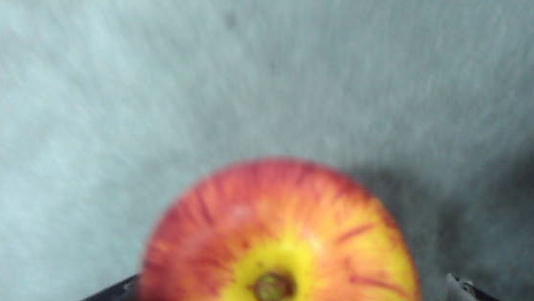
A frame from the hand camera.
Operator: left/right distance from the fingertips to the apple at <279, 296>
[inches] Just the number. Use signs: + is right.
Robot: -0.2
